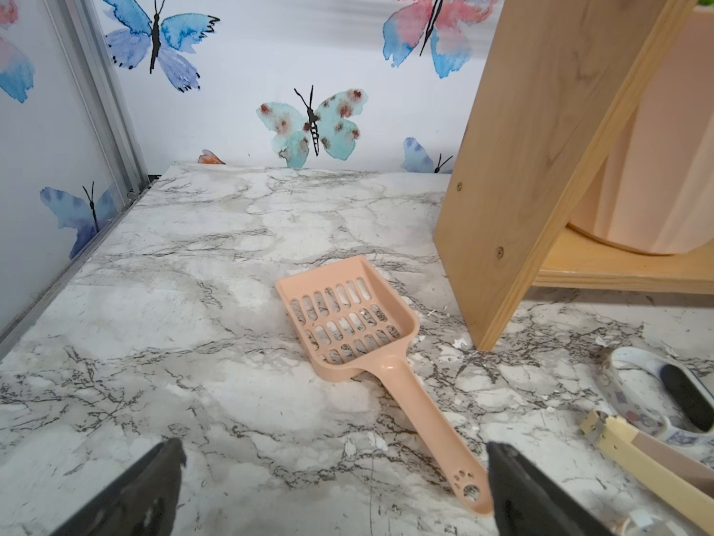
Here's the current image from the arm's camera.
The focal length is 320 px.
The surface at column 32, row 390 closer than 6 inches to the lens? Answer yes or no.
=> No.
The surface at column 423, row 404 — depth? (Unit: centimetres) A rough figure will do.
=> About 20 centimetres.
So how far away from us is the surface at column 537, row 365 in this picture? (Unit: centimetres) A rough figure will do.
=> Depth: 26 centimetres.
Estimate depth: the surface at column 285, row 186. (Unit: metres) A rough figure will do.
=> Looks like 0.43 metres.
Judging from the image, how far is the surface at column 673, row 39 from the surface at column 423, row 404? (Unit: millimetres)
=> It comes to 192 millimetres.
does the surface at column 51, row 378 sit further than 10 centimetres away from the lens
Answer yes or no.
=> Yes.
